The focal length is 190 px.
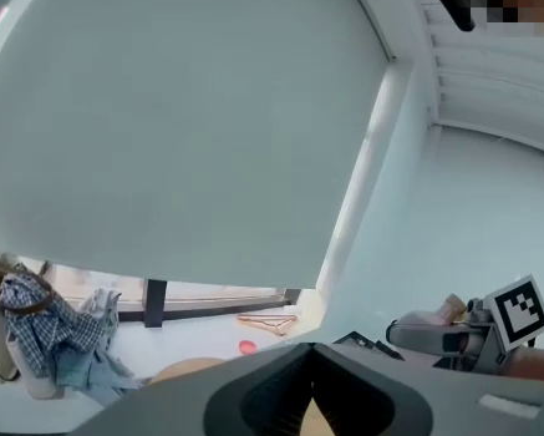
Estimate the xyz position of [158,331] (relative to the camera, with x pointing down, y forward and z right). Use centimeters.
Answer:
(45.0, 66.5, -49.8)

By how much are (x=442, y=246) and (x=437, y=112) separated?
143.6 centimetres

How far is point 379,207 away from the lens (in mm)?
1169

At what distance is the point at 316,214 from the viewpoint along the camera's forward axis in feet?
3.408

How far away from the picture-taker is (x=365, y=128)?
3.699 ft

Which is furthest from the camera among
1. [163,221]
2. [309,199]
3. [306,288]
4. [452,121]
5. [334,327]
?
[452,121]

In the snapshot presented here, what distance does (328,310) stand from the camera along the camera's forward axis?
109.3 centimetres

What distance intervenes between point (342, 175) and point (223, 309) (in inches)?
41.26

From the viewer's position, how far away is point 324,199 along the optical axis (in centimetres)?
104.8

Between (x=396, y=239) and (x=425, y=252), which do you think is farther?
(x=396, y=239)

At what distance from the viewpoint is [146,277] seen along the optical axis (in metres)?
0.630

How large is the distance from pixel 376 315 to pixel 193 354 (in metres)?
1.853

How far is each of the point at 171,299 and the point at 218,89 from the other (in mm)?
926

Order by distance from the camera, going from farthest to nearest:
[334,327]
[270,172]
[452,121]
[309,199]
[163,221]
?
[452,121] → [334,327] → [309,199] → [270,172] → [163,221]

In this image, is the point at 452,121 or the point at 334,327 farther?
the point at 452,121

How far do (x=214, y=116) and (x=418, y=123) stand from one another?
69.15 inches

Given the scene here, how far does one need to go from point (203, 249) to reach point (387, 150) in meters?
1.186

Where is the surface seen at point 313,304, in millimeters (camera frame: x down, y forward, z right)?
(590, 1165, 268)

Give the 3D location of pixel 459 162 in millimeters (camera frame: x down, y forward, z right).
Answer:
(-688, 1372, 1909)

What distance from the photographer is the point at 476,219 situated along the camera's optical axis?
117.2cm

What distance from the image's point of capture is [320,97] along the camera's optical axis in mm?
867

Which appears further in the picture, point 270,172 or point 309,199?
point 309,199

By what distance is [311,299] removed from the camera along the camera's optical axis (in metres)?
1.178
